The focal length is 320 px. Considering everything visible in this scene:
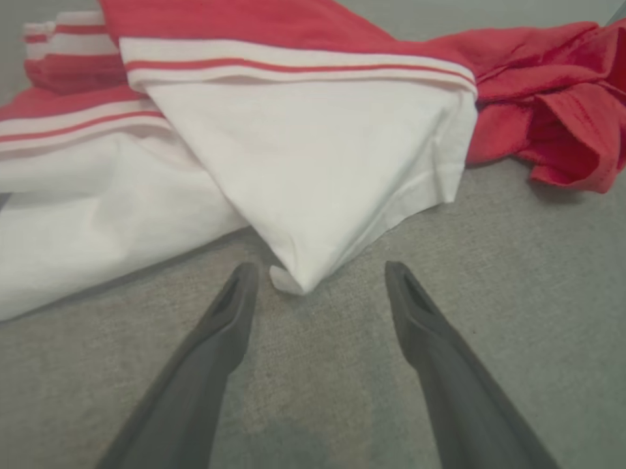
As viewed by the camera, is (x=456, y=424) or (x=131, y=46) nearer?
(x=456, y=424)

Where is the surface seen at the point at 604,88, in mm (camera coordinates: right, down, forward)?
(172, -87, 178)

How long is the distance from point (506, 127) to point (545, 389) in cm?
14.4

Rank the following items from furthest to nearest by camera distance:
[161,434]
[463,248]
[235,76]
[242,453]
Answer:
[463,248] > [235,76] > [242,453] > [161,434]

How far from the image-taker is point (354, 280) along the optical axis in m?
0.133

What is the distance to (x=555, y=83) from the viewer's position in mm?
188

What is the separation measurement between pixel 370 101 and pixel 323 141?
1.26 inches

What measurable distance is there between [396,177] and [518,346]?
9.4 centimetres

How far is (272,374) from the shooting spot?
0.109 metres

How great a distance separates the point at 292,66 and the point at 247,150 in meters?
0.049

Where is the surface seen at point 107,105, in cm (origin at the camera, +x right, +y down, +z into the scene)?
(-8.0, -5.0, 12.8)

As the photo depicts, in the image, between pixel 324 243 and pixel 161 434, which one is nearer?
pixel 161 434

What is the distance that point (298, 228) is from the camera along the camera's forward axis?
10.7cm

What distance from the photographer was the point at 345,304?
127mm

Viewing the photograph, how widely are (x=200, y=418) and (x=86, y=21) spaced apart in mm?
153

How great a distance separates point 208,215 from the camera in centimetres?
11.4

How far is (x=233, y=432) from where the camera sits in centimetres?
9.9

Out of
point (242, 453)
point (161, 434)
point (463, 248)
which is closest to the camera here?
point (161, 434)

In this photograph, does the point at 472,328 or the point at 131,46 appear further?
the point at 472,328

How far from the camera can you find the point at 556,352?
0.456 ft

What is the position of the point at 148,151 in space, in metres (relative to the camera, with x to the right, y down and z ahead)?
(-0.056, -0.028, 0.112)

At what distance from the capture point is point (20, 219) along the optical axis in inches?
4.31

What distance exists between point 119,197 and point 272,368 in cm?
7.6
